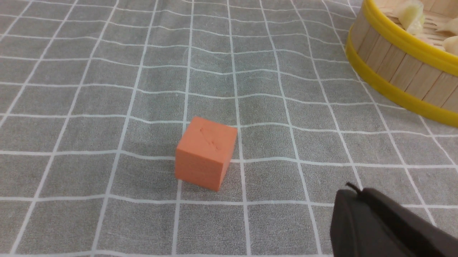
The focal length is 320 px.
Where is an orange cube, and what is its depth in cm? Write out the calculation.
Pixel: (205, 146)
Edges: (193, 183), (214, 122)
Apparent size = √((214 − 193)² + (183 − 122)²) = 65 px
Physical size ≈ 4.7 cm
Depth = focal length × physical size ÷ apparent size = 320 × 4.7 ÷ 65 = 23.1 cm
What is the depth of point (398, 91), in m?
0.333
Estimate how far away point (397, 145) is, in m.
0.293
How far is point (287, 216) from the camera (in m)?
0.226
